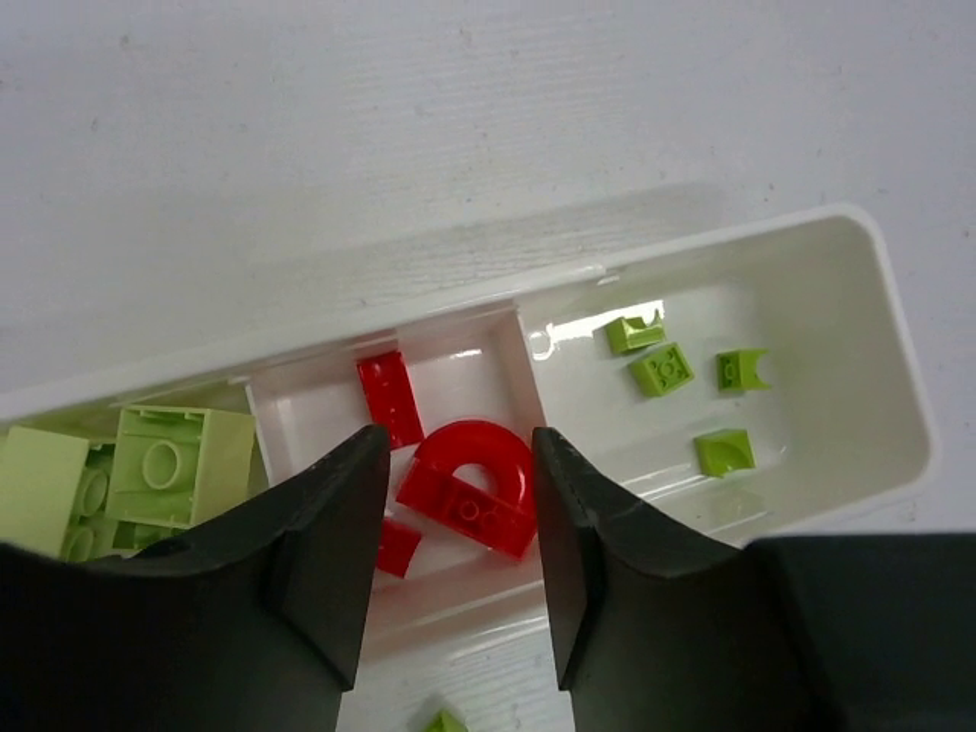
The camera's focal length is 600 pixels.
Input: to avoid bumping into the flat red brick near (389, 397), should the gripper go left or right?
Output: right
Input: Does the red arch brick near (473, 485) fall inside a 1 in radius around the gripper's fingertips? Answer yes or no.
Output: no
